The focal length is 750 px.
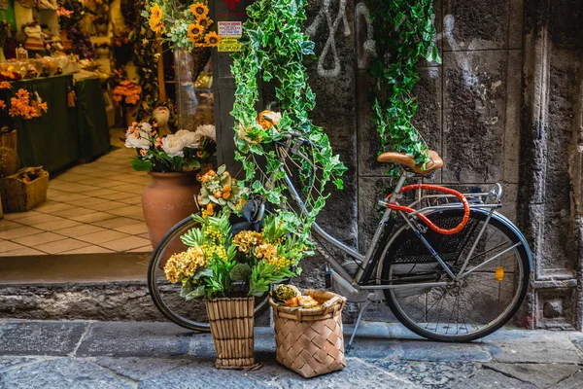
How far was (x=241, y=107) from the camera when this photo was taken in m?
4.46

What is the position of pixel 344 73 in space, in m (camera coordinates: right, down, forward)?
(0.36, -0.82, 5.07)

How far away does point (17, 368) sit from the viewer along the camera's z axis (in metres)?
4.71

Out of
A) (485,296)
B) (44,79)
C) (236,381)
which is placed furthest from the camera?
(44,79)

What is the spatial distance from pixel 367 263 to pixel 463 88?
4.47ft

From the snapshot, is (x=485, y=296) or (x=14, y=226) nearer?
(x=485, y=296)

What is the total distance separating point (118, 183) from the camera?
9391 mm

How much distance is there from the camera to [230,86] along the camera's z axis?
515 cm

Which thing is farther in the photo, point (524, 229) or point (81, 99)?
point (81, 99)

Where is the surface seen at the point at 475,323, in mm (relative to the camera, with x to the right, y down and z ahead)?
(1303, 911, 5312)

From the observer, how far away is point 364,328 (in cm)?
530

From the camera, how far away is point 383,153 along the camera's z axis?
5.04 metres

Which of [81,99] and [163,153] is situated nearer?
[163,153]

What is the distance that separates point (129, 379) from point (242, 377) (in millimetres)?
682

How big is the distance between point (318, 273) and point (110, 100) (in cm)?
1041

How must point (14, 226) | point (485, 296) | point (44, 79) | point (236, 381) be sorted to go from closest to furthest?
point (236, 381)
point (485, 296)
point (14, 226)
point (44, 79)

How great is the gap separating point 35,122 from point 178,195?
4.62 m

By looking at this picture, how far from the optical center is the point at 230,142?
5219 millimetres

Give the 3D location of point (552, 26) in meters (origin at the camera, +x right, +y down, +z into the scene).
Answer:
(1.71, -1.10, 4.91)

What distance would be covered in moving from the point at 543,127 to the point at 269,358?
236cm

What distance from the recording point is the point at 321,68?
5.09 metres

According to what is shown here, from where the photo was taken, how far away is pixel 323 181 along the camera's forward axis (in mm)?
4637

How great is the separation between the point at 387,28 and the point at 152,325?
8.60 feet
